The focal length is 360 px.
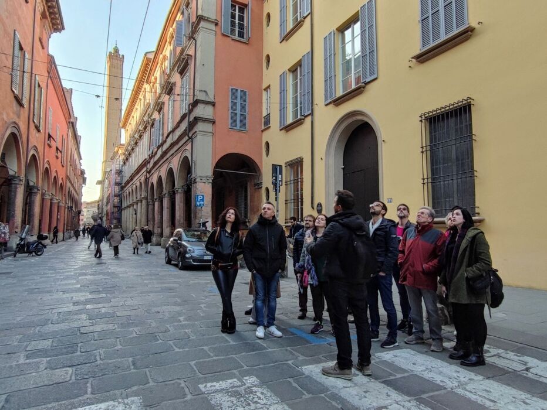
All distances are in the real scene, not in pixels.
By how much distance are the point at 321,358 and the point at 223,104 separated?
1690 cm

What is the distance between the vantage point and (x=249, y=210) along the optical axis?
2016cm

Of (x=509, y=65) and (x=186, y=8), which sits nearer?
(x=509, y=65)

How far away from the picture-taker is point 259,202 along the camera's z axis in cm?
1923

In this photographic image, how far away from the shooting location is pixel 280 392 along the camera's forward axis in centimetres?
305

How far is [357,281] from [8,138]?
2004 cm

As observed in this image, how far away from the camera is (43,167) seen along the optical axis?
2362cm

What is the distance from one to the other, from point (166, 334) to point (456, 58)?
28.8 feet

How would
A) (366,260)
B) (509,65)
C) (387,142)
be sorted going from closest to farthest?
1. (366,260)
2. (509,65)
3. (387,142)

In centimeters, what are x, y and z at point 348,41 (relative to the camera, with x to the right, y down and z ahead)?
(272, -596, 1312)

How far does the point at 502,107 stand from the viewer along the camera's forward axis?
7.67 metres

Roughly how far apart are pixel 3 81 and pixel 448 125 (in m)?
17.0

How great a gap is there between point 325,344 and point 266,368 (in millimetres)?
1062

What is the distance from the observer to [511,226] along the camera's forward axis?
7406 millimetres

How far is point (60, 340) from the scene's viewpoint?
4.45 metres

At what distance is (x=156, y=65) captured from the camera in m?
32.6

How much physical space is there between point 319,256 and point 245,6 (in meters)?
20.2

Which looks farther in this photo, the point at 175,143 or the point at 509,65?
the point at 175,143

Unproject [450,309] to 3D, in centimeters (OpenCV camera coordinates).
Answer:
(236, 139, 481)

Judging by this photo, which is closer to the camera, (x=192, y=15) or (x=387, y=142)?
(x=387, y=142)

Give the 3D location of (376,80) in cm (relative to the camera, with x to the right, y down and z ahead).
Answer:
(321, -389, 1127)

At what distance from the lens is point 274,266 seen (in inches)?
189

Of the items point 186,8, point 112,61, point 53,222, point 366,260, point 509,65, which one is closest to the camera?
point 366,260
